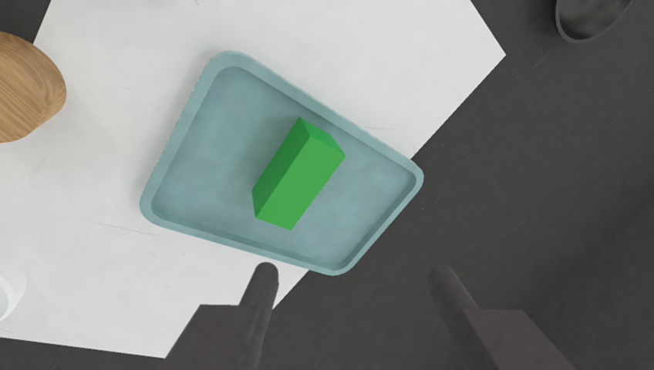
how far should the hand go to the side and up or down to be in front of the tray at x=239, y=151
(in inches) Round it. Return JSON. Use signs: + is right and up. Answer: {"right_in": -3, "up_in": 2}
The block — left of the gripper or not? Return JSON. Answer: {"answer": true}
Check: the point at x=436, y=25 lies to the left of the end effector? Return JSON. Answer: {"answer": false}
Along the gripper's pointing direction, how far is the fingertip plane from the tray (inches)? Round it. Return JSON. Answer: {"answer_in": 5}
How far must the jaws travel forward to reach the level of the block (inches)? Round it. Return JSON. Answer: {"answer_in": 4}
